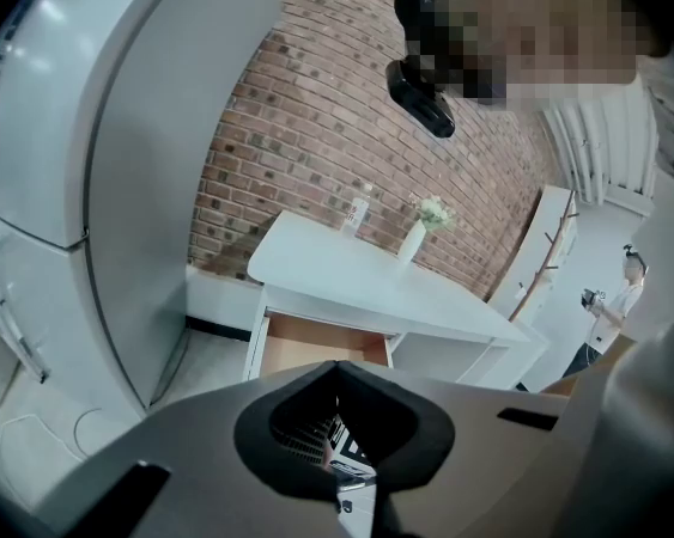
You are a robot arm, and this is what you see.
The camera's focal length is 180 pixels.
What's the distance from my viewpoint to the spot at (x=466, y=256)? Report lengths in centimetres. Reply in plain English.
From the viewpoint of this photo, the spot at (x=466, y=256) is 108.7 centimetres away.
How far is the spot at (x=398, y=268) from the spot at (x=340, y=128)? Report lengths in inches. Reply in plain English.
A string stretched from the spot at (x=398, y=268) to the spot at (x=340, y=128) would measure 23.3 inches.
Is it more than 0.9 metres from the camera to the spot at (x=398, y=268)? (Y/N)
N
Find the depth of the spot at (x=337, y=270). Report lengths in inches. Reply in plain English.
In camera coordinates, the spot at (x=337, y=270) has a depth of 12.6 inches.
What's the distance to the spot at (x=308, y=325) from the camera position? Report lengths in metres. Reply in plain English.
Looking through the camera, the spot at (x=308, y=325) is about 0.344 metres away.
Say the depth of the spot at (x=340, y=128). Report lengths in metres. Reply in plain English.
In camera coordinates, the spot at (x=340, y=128) has a depth of 0.621 metres.
